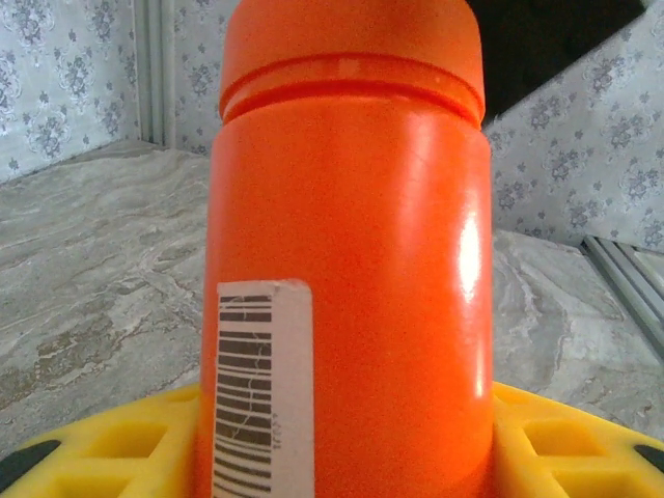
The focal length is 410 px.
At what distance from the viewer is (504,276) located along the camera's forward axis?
0.480 metres

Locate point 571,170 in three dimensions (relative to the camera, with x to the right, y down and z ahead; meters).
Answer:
(0.353, -0.119, 0.609)

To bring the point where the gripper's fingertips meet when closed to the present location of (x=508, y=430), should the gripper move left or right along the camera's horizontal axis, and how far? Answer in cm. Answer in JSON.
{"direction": "right", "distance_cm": 2.8}

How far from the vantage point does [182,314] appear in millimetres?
325

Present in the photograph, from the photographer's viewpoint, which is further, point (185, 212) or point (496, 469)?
point (185, 212)

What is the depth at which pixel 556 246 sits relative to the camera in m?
0.585

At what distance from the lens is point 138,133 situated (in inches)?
26.36

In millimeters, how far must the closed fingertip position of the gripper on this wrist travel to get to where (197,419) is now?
35

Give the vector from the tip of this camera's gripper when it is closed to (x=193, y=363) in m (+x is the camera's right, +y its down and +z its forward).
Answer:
(-0.102, 0.045, 0.192)

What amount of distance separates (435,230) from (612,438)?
0.163 feet

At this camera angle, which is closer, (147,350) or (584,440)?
(584,440)

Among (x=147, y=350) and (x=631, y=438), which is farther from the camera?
(x=147, y=350)

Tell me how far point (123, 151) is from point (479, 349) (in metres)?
0.637

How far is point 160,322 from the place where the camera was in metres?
0.314

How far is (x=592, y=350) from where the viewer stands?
0.388m

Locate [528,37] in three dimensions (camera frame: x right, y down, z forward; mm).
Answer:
(54, -60, 114)

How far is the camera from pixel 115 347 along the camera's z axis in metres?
0.285

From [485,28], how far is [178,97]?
2.136 feet

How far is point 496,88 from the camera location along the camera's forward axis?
130 millimetres

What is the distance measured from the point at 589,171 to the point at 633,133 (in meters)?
0.072

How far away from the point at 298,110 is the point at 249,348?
35 millimetres

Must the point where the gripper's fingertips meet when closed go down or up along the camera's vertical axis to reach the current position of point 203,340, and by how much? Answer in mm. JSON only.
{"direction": "up", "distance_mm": 20}

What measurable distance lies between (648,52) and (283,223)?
2.232 feet

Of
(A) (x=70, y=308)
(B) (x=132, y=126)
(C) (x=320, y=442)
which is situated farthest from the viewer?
(B) (x=132, y=126)

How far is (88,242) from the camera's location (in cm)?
38.5

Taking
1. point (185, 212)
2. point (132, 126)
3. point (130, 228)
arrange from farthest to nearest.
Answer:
point (132, 126), point (185, 212), point (130, 228)

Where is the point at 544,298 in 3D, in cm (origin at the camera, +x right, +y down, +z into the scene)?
(23.2, 5.5, 45.4)
